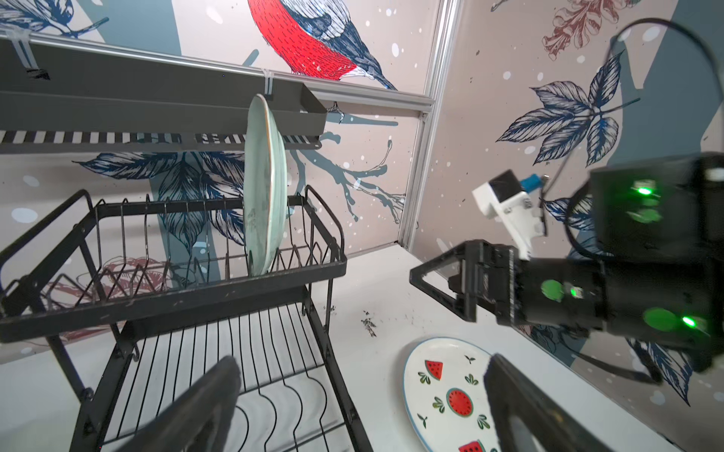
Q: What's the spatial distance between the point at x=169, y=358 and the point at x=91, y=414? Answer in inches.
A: That's roughly 5.7 in.
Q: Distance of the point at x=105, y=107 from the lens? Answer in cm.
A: The depth is 26.6 cm.
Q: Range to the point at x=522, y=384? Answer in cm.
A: Estimated at 7.3 cm.
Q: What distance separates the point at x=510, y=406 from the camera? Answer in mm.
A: The depth is 77 mm.
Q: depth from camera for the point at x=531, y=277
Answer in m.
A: Depth: 0.225 m.
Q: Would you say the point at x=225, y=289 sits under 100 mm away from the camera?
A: nope
